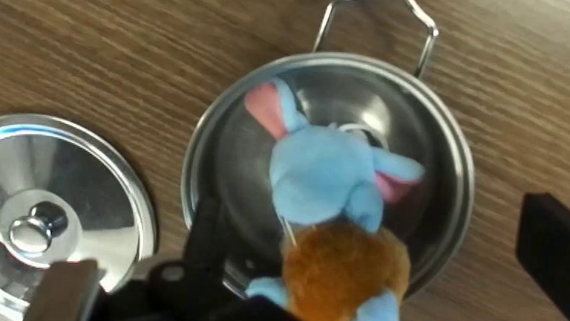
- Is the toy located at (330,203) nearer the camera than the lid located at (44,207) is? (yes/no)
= Yes
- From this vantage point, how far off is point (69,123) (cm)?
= 22.2
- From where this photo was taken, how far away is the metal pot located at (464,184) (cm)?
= 21.2
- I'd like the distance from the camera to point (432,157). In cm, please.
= 21.4
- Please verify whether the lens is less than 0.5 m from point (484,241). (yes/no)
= Yes
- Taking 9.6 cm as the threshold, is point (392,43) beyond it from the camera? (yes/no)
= Yes
